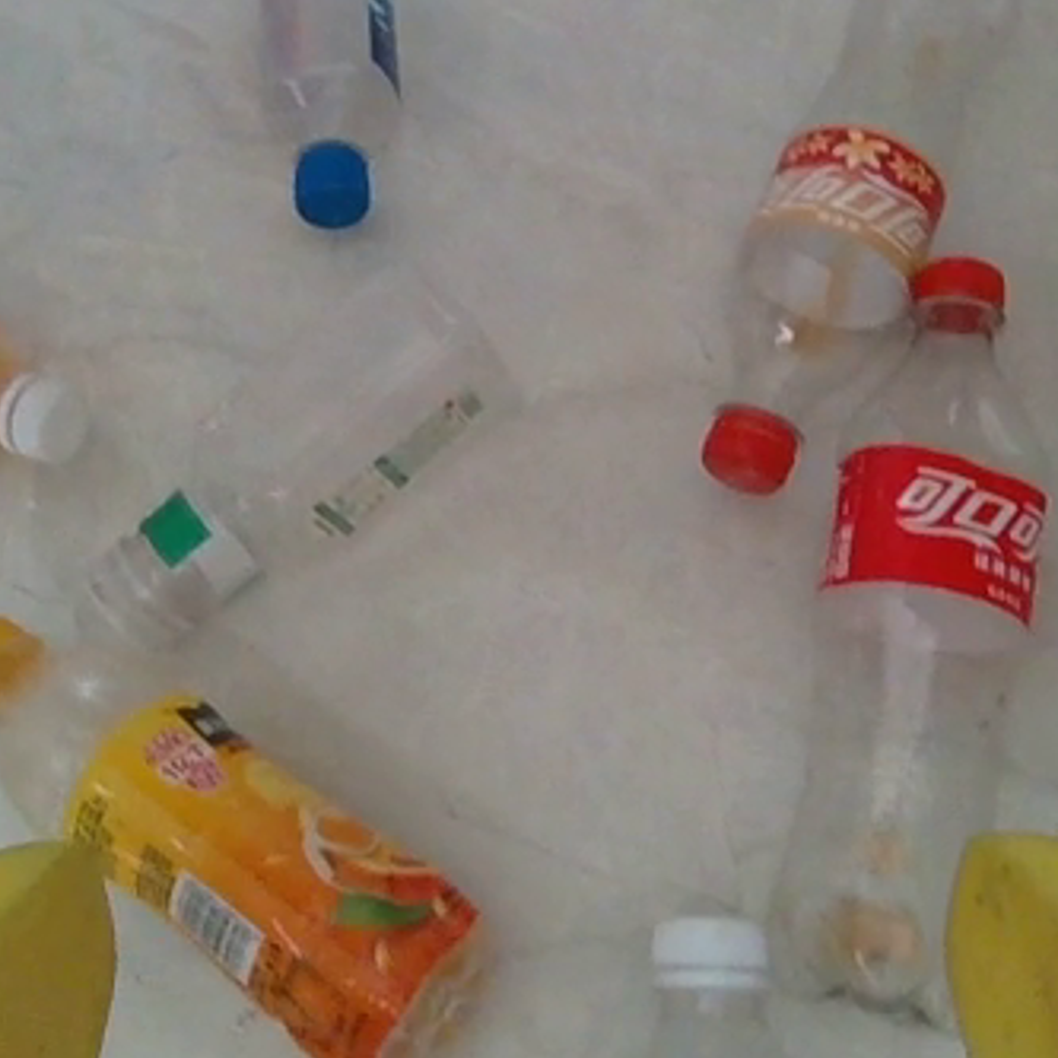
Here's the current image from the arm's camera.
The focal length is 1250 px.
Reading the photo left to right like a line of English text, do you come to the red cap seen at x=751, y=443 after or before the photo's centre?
After

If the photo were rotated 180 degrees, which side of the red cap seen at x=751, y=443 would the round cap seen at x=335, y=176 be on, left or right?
Right

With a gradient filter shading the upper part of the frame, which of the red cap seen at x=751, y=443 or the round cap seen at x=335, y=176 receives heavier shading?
The round cap

